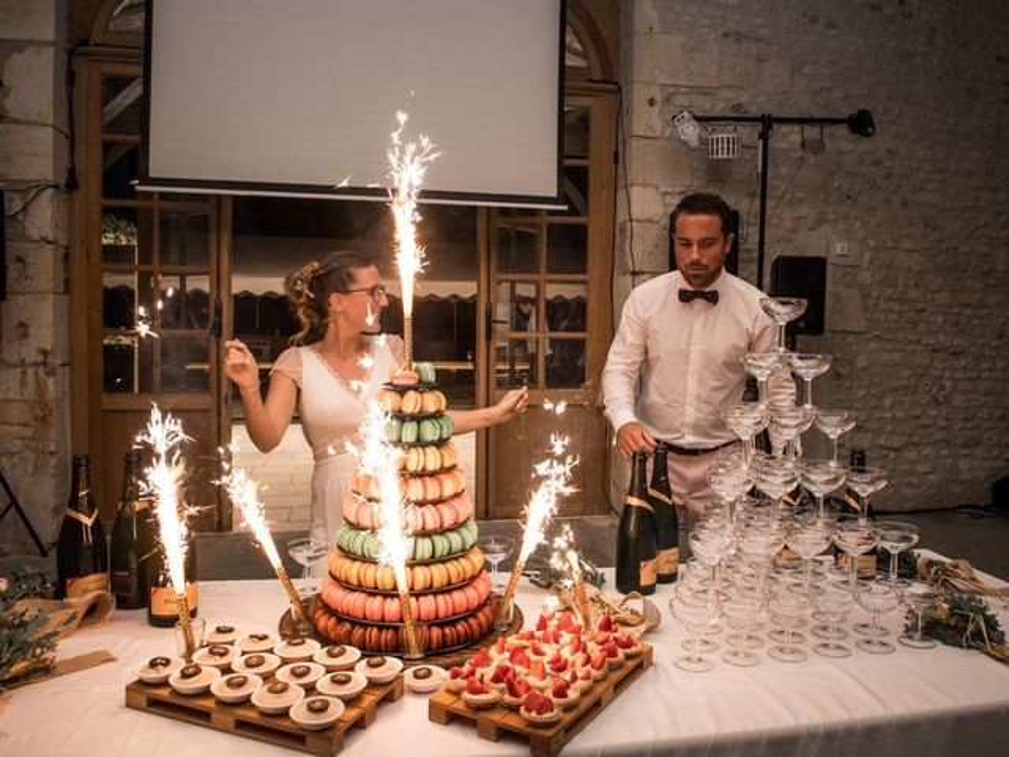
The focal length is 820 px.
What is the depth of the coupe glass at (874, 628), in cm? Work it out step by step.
Endpoints: (878, 583), (875, 653)
Physical span ≈ 14.6 cm
Span in pixels = √((878 − 875)² + (653 − 583)²) = 70 px
Distance = focal length × physical span / span in pixels = 820 × 14.6 / 70 = 171.0 cm
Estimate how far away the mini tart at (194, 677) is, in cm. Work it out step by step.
Endpoints: (169, 678), (219, 678)
Physical span ≈ 8.5 cm
Span in pixels = 219 − 169 = 50 px
Distance = focal length × physical span / span in pixels = 820 × 8.5 / 50 = 139.4 cm
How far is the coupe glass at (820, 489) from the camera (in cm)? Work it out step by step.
Endpoints: (822, 460), (822, 518)
Physical span ≈ 13.1 cm
Span in pixels = 518 − 460 = 58 px
Distance = focal length × physical span / span in pixels = 820 × 13.1 / 58 = 185.2 cm
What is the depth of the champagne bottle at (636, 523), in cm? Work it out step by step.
Endpoints: (637, 452), (637, 592)
Physical span ≈ 34.7 cm
Span in pixels = 592 − 452 = 140 px
Distance = focal length × physical span / span in pixels = 820 × 34.7 / 140 = 203.2 cm
